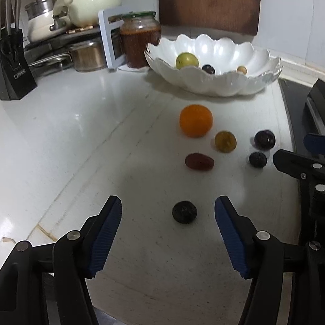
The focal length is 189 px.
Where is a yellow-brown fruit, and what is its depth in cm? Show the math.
Location: (225, 142)
Endpoints: (213, 142), (236, 142)
Apparent size = 236 − 213 = 23 px
Physical size ≈ 2.8 cm
Depth = focal length × physical size / apparent size = 189 × 2.8 / 23 = 23.0 cm
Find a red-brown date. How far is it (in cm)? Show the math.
Location: (199, 162)
Endpoints: (184, 159), (214, 164)
Apparent size = √((214 − 184)² + (164 − 159)²) = 30 px
Physical size ≈ 3.3 cm
Depth = focal length × physical size / apparent size = 189 × 3.3 / 30 = 20.8 cm
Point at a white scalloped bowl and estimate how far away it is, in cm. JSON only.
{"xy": [231, 82], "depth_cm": 25.9}
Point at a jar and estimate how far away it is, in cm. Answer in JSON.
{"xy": [141, 40], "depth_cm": 38.2}
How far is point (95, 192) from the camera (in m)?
0.195
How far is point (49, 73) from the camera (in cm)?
53.6
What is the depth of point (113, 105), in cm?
32.5
